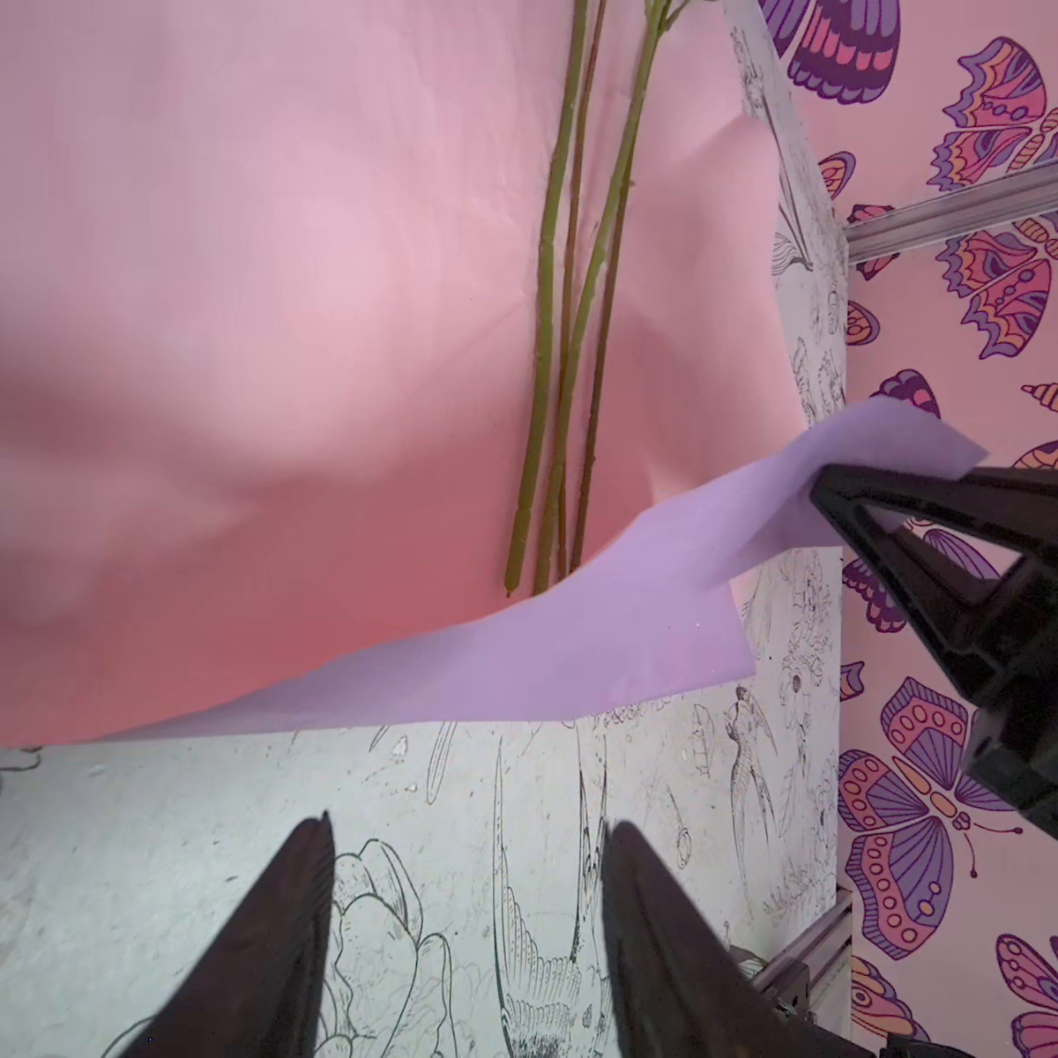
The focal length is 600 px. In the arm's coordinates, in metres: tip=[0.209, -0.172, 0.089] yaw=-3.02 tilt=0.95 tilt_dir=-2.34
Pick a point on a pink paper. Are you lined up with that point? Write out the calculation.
Pink paper: at (96, 277)
Going straight down, the gripper lands at: (219, 753)
Offset right in the image ~ -0.032 m
Offset up in the image ~ 0.103 m
Image right, in the arm's axes = (cos(yaw), sin(yaw)) = (cos(-3.02), sin(-3.02)) = (-0.993, -0.121)
Image up, in the arm's axes = (-sin(yaw), cos(yaw)) = (0.121, -0.993)
Move = offset right * image right + offset up * image up = -0.032 * (-0.993, -0.121) + 0.103 * (0.121, -0.993) = (0.044, -0.098) m
Target = tip + move = (0.209, -0.172) + (0.044, -0.098) = (0.253, -0.270) m
Distance to move = sqrt(0.044**2 + (-0.098)**2) = 0.107 m
Lined up (within 0.02 m)? 0.107 >= 0.02, so no
